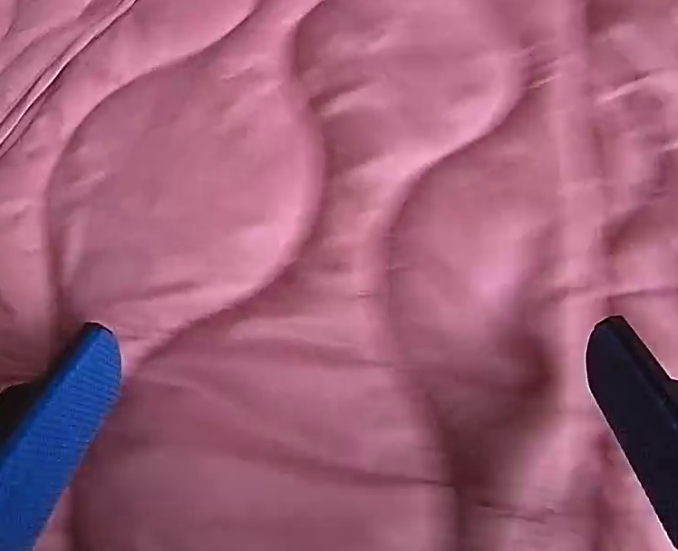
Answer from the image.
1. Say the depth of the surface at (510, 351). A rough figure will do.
about 12 centimetres
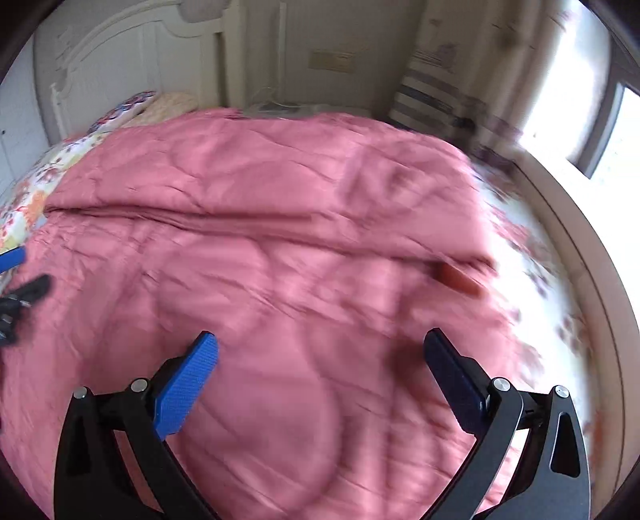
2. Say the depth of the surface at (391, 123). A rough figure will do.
about 66 centimetres
